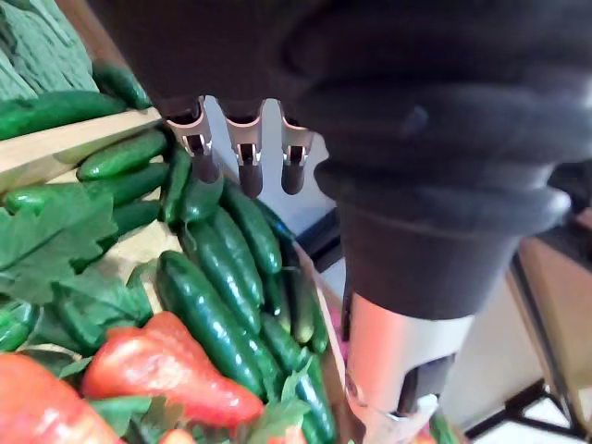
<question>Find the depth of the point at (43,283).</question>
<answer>Roughly 16.8 cm from the viewpoint.</answer>
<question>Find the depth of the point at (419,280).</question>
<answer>Roughly 6.7 cm from the viewpoint.</answer>
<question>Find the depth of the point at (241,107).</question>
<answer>Roughly 12.0 cm from the viewpoint.</answer>
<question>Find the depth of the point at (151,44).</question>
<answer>Roughly 6.1 cm from the viewpoint.</answer>
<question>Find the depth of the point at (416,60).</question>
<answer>Roughly 4.4 cm from the viewpoint.</answer>
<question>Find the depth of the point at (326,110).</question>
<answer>Roughly 5.7 cm from the viewpoint.</answer>
